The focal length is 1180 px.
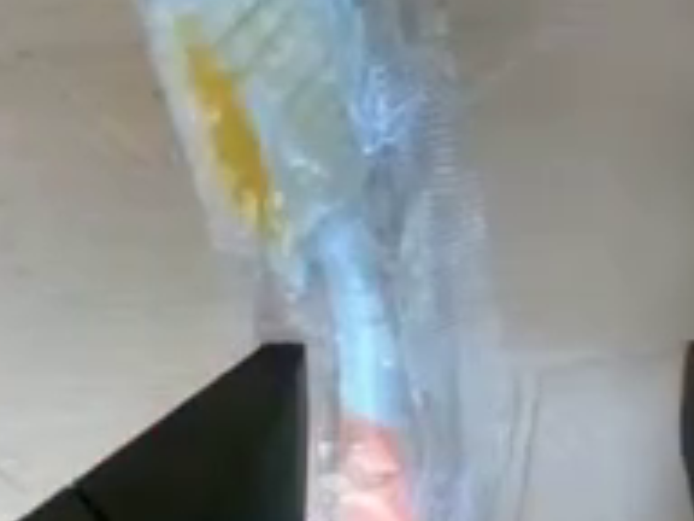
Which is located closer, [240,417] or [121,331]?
[240,417]

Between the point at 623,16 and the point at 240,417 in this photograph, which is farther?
the point at 623,16

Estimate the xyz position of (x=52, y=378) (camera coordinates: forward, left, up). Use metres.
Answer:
(0.130, 0.032, -0.013)

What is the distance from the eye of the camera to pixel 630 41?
0.116m

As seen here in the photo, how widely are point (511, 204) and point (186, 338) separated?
39 millimetres

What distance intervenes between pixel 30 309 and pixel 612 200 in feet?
0.210

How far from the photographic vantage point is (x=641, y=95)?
0.397ft

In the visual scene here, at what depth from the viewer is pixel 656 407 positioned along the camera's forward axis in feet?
0.518

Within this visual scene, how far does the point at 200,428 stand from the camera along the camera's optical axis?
0.280 ft

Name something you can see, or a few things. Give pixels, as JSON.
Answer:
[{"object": "orange-and-white toothbrush", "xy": [323, 218]}]

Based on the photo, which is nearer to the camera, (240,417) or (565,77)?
(240,417)

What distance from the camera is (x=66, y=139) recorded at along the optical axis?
110mm

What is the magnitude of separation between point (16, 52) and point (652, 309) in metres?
0.083

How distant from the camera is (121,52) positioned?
0.350 feet

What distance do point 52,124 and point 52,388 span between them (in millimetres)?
35

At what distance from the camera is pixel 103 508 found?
7.3 cm

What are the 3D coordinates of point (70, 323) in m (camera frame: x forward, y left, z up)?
(0.125, 0.029, -0.007)

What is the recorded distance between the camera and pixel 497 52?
0.116 metres
